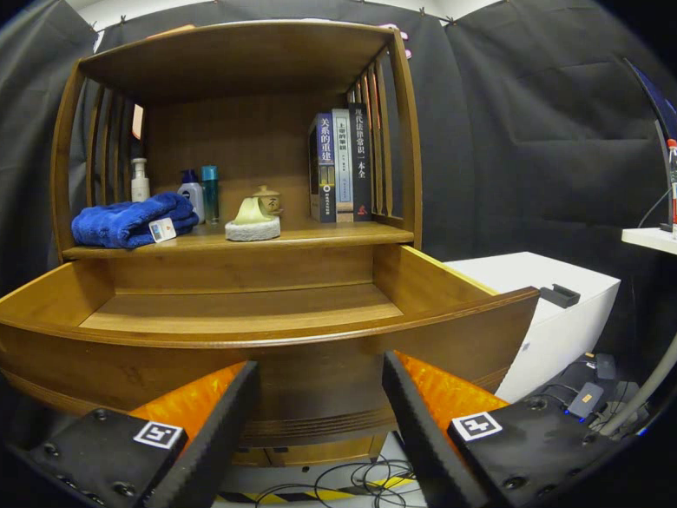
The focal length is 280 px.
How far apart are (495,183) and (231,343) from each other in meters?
1.298

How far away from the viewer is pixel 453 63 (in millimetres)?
1005

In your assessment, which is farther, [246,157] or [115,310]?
[246,157]

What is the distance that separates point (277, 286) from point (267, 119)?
49.2 cm

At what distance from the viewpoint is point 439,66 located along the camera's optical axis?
0.995 metres

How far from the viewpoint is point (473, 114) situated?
1.086 meters

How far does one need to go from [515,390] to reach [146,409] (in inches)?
22.42

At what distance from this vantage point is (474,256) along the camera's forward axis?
1.224 meters

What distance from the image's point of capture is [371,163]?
52.8cm

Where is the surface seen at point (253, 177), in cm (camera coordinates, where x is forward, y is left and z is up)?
(66.8, 21.3, 22.1)

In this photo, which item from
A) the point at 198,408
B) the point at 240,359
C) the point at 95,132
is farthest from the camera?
the point at 95,132

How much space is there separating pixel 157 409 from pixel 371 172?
0.542 m

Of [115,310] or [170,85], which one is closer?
[115,310]

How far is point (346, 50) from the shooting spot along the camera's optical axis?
1.298 feet

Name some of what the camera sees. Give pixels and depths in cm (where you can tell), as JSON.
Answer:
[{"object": "countertop", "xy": [309, 238], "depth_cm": 37.1}, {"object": "pulled-out drawer", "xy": [247, 331]}]

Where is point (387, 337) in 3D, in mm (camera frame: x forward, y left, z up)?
(144, -27, -51)

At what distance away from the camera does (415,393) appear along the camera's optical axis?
9.9cm

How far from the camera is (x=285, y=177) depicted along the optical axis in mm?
686
